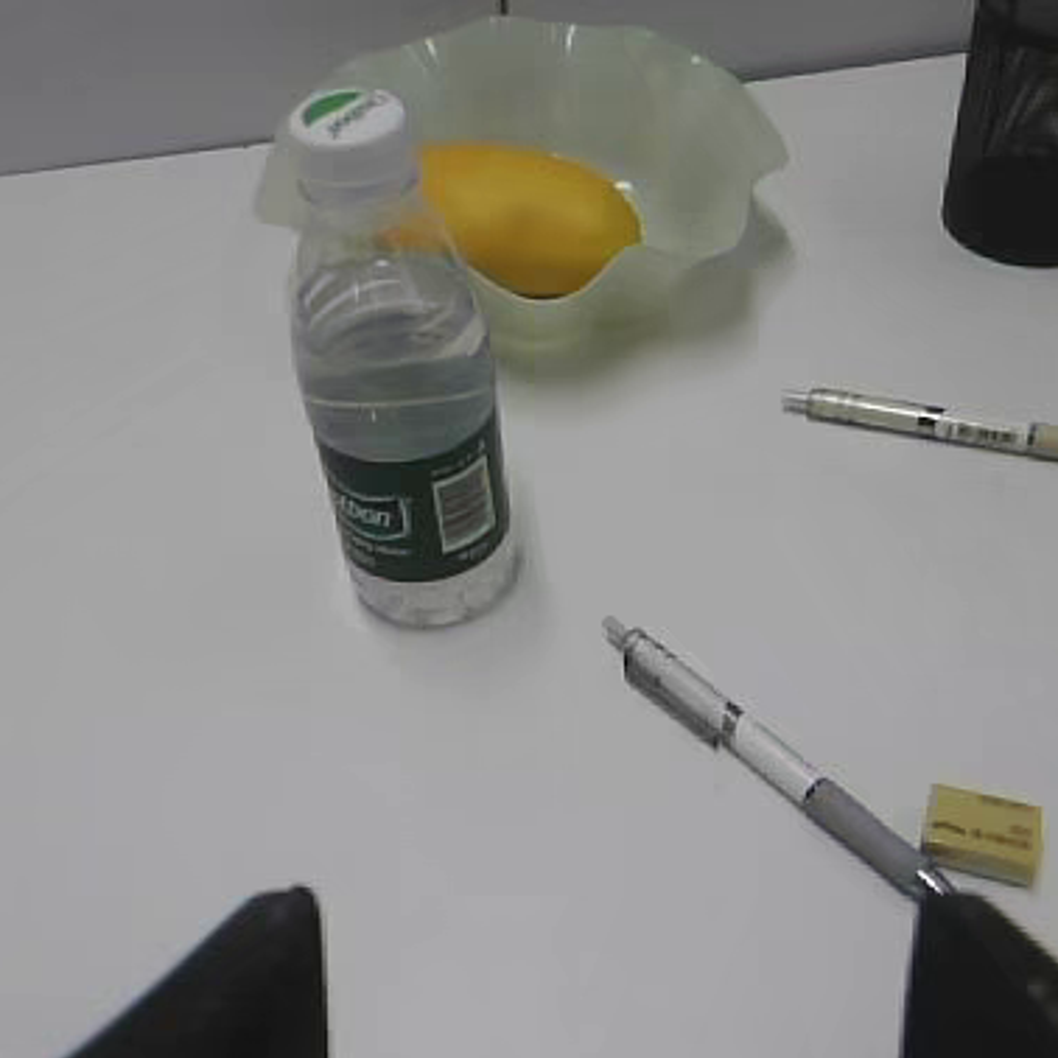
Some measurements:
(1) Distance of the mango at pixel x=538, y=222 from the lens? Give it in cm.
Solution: 55.9 cm
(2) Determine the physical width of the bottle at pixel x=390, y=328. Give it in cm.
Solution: 5.6 cm
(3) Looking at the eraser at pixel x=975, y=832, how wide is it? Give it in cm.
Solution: 3.2 cm
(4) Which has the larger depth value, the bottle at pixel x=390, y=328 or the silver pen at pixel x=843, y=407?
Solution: the silver pen
